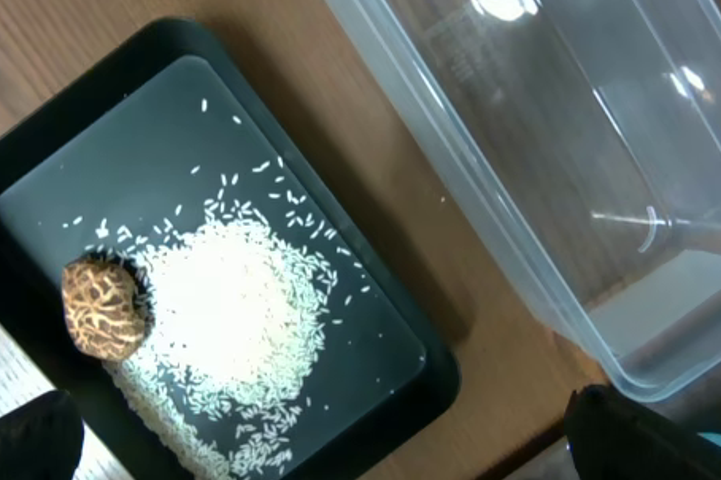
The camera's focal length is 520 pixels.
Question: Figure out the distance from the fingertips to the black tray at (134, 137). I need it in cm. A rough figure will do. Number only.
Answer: 26

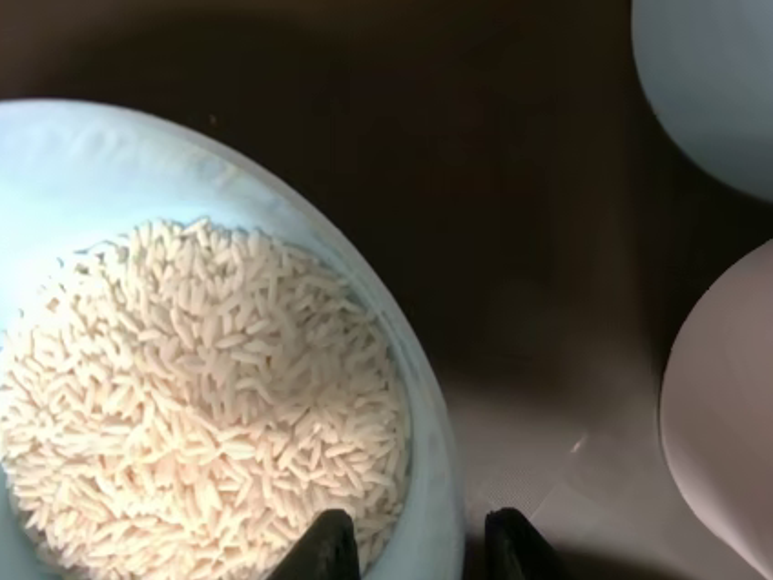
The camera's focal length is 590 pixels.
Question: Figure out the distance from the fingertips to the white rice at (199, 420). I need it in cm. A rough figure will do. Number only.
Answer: 6

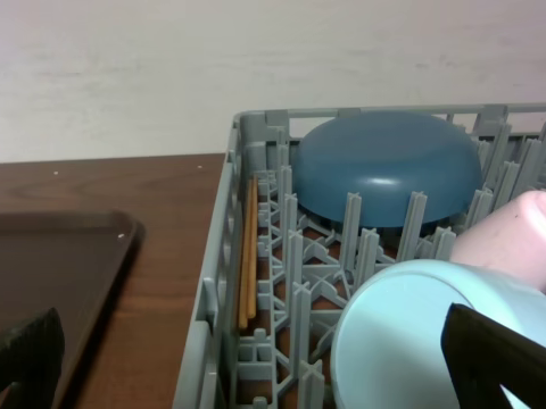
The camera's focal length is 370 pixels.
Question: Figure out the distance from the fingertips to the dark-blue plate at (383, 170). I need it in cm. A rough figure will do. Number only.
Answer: 27

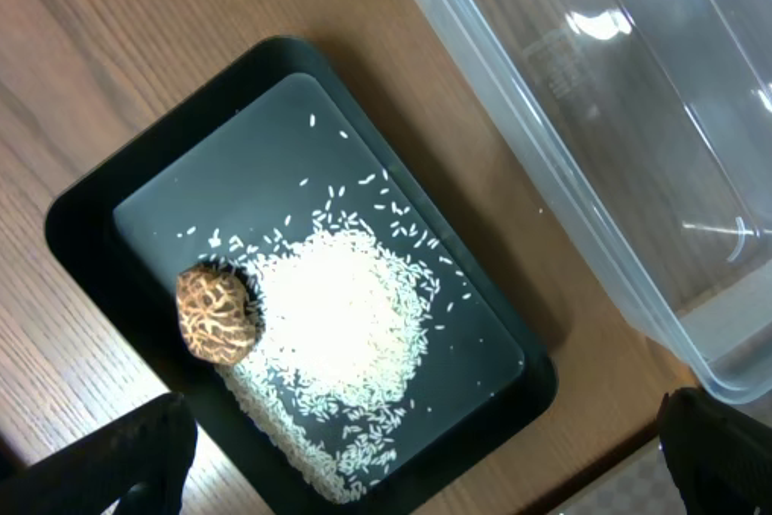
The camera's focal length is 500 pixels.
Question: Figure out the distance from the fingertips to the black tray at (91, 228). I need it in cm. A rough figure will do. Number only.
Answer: 30

